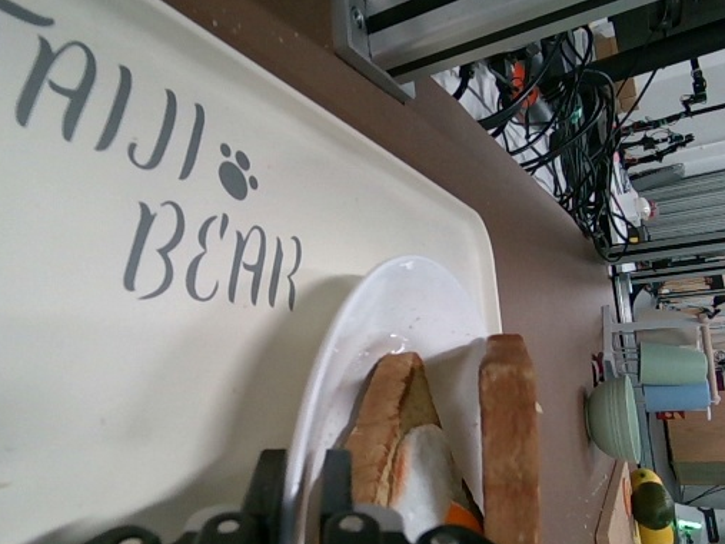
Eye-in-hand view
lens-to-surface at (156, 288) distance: 16.0 centimetres.
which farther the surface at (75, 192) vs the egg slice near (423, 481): The egg slice near (423, 481).
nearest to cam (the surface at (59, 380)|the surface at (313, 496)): The surface at (59, 380).
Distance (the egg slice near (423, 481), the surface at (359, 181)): 14.7 centimetres.
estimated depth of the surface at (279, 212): 21.8 centimetres.
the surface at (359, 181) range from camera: 28.0 centimetres.
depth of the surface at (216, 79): 19.5 centimetres.
